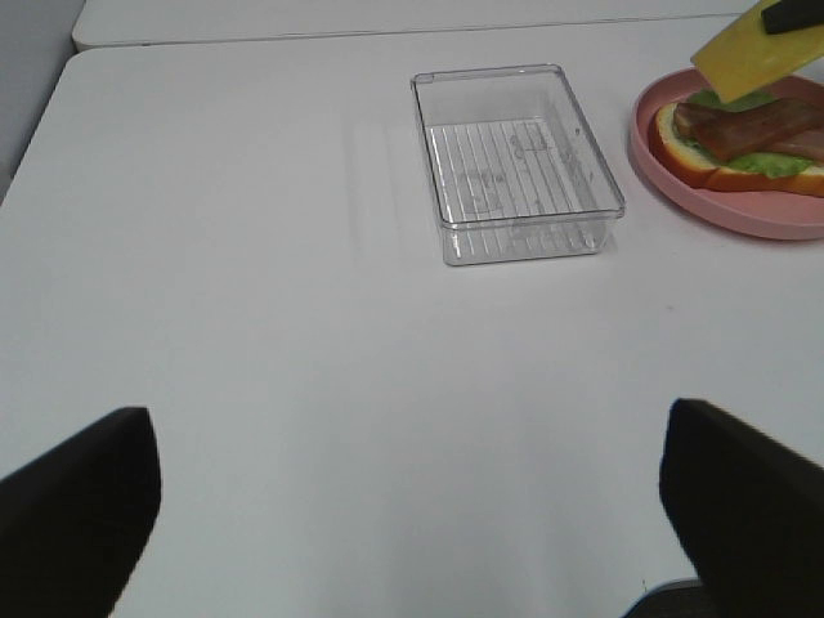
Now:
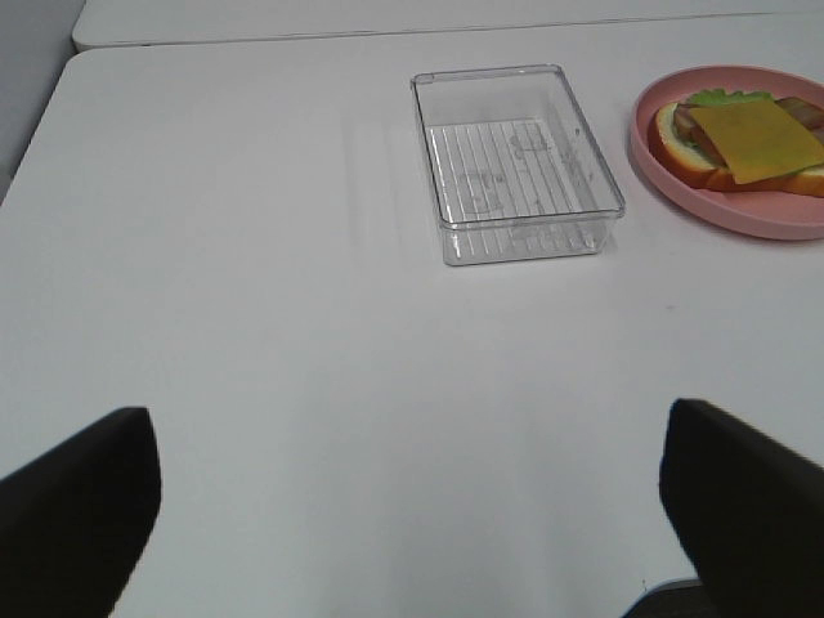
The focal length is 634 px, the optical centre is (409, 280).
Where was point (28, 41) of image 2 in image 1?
[28, 41]
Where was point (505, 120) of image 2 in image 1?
[505, 119]
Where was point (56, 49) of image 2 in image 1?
[55, 49]
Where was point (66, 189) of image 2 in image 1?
[66, 189]
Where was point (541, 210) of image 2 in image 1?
[541, 210]
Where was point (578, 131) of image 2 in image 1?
[578, 131]
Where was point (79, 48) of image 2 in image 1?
[79, 47]
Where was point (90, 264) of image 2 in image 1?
[90, 264]
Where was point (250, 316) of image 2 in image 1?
[250, 316]
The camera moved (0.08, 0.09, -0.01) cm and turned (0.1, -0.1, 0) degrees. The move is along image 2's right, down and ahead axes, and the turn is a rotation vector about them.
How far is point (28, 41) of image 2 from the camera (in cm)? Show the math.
In image 1: (28, 41)
Lens distortion: small
Corrected for the turn = (28, 41) rotated by (-0.1, 0.1, 0) degrees = (30, 43)
Shift in x = 30 − 28 = 2 px, too small to triangulate
Estimated depth ≈ 60.1 cm
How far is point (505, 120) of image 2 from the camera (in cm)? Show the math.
In image 1: (505, 119)
Lens distortion: small
Corrected for the turn = (505, 119) rotated by (-0.1, 0.1, 0) degrees = (506, 120)
Shift in x = 506 − 505 = 1 px, too small to triangulate
Estimated depth ≈ 59.6 cm
